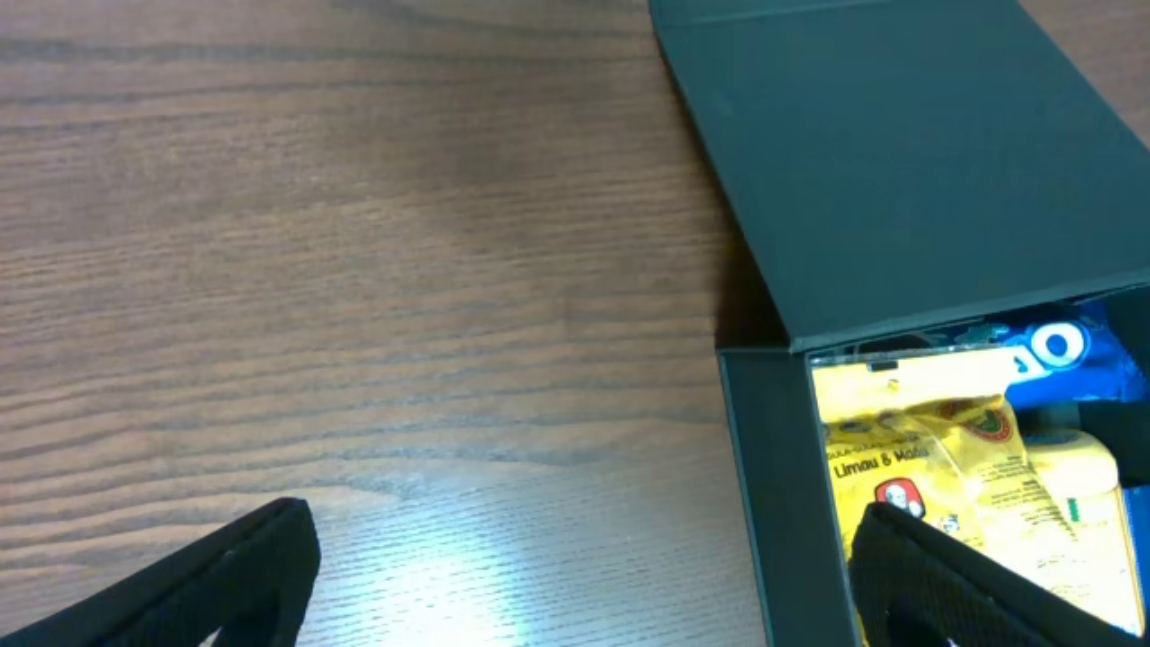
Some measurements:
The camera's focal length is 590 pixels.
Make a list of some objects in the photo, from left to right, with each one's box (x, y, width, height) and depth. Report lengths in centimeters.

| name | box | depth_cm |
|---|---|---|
| dark green box | [650, 0, 500, 647] | 25.0 |
| yellow snack packet | [812, 349, 284, 262] | 23.4 |
| blue plastic packet | [832, 300, 318, 110] | 26.9 |

